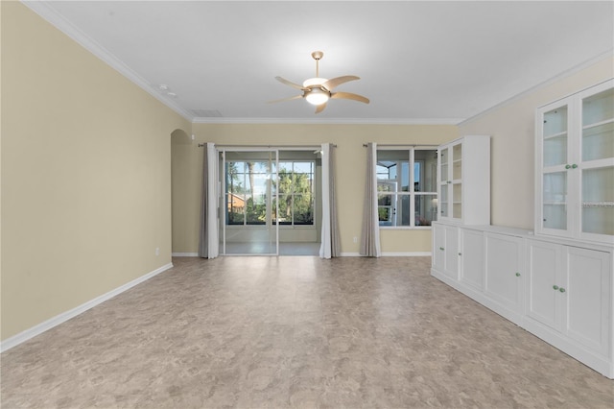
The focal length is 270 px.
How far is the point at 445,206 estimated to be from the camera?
4.31 meters

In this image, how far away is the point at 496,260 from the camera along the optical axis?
10.2ft

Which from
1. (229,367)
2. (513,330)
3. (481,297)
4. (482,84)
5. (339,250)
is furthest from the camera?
(339,250)

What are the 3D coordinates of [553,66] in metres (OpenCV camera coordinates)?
(3.19, -1.78, 3.56)

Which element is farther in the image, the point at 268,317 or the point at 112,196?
the point at 112,196

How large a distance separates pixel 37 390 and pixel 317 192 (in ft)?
19.7

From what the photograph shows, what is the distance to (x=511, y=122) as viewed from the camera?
347 cm

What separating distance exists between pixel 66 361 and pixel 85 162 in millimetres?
2012

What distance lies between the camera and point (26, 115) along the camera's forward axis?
2389 millimetres

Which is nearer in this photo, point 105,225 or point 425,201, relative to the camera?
point 105,225

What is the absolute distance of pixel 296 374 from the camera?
196cm

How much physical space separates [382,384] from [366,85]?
391 cm

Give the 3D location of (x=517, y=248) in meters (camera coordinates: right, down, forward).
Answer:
(2.16, 0.45, 2.82)

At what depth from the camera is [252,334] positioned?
2.55 meters

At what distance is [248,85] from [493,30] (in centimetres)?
313

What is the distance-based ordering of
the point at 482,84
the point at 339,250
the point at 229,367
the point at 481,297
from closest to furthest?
the point at 229,367, the point at 481,297, the point at 482,84, the point at 339,250

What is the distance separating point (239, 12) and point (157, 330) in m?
3.10

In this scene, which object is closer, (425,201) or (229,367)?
(229,367)

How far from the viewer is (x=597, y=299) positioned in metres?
2.06

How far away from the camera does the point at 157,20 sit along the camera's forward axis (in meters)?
2.70

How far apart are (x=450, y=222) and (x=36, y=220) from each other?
4870 mm

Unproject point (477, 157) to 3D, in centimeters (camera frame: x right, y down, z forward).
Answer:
(236, -65, 381)

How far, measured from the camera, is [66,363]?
208 centimetres
